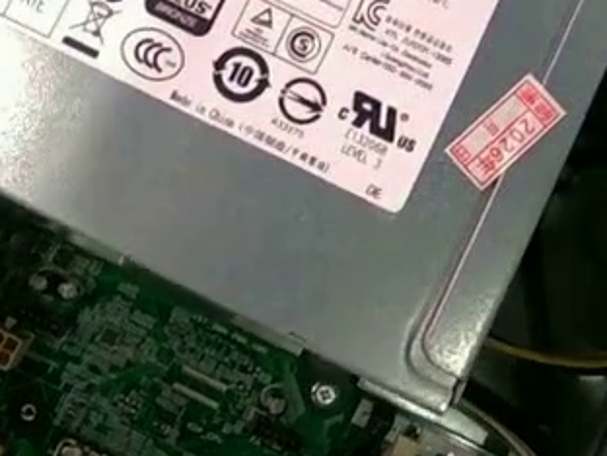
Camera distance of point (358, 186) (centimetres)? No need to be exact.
10 cm
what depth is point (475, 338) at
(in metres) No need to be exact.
0.10 m
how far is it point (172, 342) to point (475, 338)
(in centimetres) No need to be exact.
15 cm
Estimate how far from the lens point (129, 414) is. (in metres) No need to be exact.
0.23 m
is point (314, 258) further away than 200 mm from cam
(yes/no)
No
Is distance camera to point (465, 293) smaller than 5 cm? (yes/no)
No
